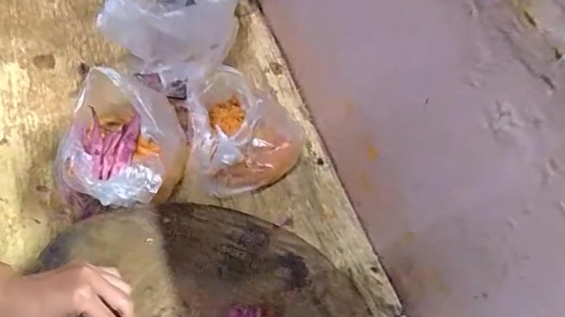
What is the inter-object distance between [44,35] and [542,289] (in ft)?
2.199

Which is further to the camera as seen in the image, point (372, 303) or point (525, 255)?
point (372, 303)

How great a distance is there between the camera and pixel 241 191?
0.550 meters

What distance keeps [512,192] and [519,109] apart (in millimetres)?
57

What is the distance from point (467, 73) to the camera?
0.338 metres

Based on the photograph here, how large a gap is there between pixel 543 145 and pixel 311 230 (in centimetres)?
30.6

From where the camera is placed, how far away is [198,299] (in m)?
0.442

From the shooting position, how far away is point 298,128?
57.3cm

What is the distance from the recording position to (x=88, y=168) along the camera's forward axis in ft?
1.470

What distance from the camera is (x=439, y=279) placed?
1.466 ft

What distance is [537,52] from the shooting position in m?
0.273

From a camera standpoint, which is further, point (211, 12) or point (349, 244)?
point (211, 12)

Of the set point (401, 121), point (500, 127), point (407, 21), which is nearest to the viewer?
point (500, 127)

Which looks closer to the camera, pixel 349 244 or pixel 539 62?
pixel 539 62

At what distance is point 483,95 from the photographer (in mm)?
326

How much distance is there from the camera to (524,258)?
0.326 meters

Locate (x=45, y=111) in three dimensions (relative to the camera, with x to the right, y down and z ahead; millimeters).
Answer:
(-311, -61, 585)

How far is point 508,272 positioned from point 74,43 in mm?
602

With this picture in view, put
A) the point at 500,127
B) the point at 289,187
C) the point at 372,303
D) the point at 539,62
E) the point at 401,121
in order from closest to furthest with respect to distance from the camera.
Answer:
the point at 539,62 < the point at 500,127 < the point at 401,121 < the point at 372,303 < the point at 289,187

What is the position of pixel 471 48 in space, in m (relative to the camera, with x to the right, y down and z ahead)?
(0.120, -0.070, 0.325)

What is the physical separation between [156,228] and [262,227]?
11.2 centimetres

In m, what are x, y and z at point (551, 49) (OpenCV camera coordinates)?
(0.139, -0.056, 0.266)

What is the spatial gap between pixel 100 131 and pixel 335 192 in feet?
0.958
